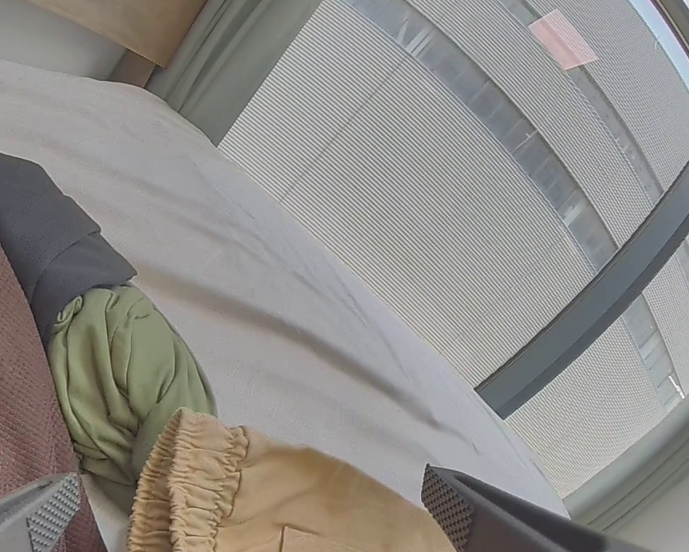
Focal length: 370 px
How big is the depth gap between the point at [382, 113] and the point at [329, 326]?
56.4 cm.

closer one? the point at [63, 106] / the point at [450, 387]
The point at [63, 106].

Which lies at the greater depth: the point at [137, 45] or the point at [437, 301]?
The point at [437, 301].

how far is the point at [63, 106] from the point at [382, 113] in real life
91.7 cm.

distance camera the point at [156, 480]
11.1 cm.

